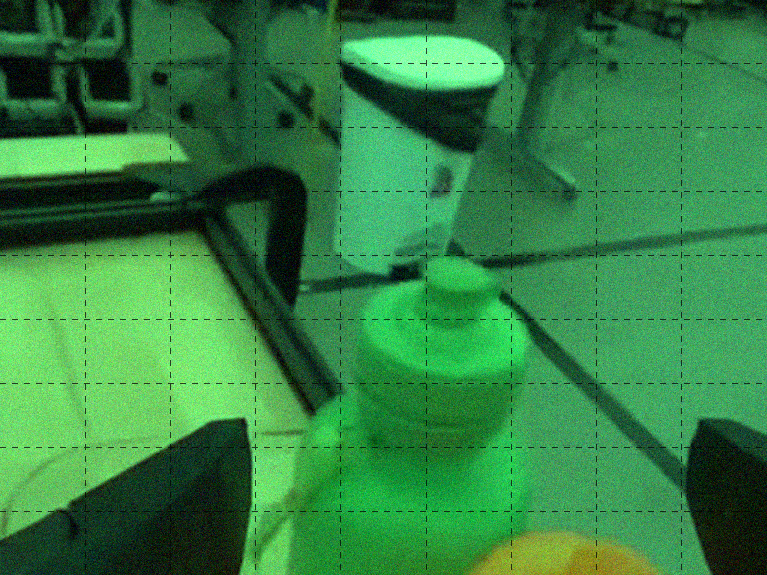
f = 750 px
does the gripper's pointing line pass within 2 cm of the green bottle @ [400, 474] No
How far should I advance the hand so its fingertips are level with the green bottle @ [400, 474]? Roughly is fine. Around 7 cm to go.
